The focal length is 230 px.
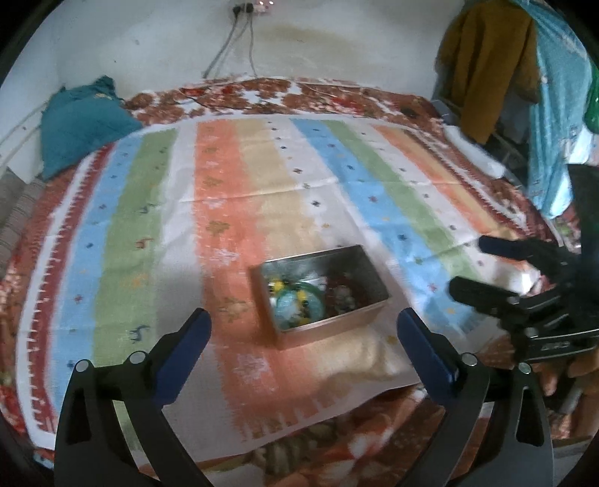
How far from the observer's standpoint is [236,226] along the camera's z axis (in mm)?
375

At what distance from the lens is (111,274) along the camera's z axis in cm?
27.2

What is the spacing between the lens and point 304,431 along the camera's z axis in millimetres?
150

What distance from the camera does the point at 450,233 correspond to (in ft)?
1.522

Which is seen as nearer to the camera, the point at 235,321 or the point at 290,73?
the point at 235,321

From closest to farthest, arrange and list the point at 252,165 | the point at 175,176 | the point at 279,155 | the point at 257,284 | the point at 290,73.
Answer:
the point at 257,284
the point at 175,176
the point at 252,165
the point at 279,155
the point at 290,73

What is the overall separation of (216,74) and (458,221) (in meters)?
1.090

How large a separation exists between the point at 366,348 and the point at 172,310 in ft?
0.852

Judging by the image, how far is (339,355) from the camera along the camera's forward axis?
0.873ft

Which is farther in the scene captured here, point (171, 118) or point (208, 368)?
point (171, 118)

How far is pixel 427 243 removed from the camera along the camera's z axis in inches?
16.79

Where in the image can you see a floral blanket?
(337, 450)

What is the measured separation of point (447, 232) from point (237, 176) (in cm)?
49.4

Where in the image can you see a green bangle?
(300, 300)

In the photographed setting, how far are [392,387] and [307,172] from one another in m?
0.451

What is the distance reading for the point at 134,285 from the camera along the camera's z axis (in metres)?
0.271

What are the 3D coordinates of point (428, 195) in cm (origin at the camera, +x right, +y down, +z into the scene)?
(34.1, -14.2, 55.2)

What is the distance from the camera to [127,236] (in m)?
0.320

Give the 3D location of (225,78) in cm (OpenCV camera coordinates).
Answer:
(-34.8, -76.0, 78.7)

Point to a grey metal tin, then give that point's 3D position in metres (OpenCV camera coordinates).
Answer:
[371, 315], at (0.085, 0.086, 0.272)
